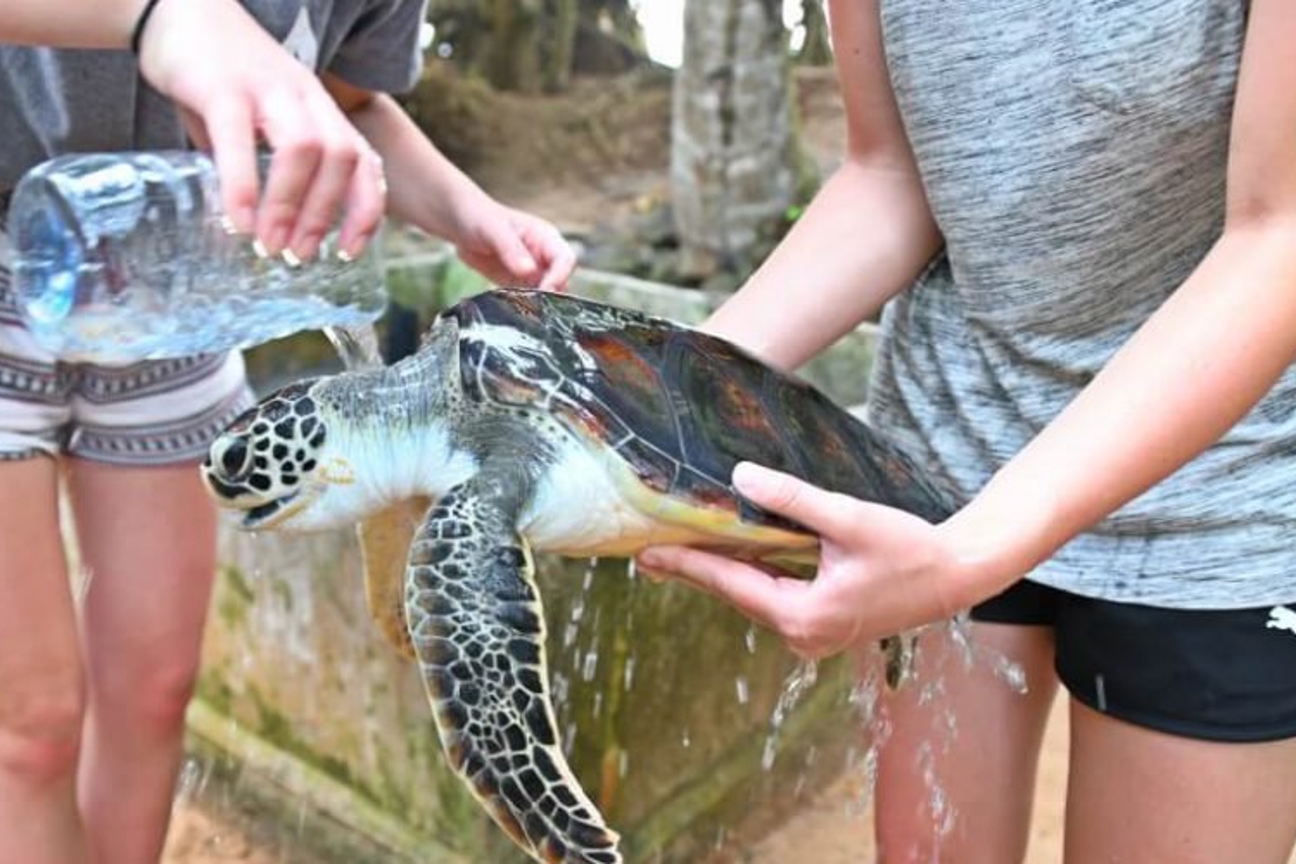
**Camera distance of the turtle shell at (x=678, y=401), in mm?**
1027 mm

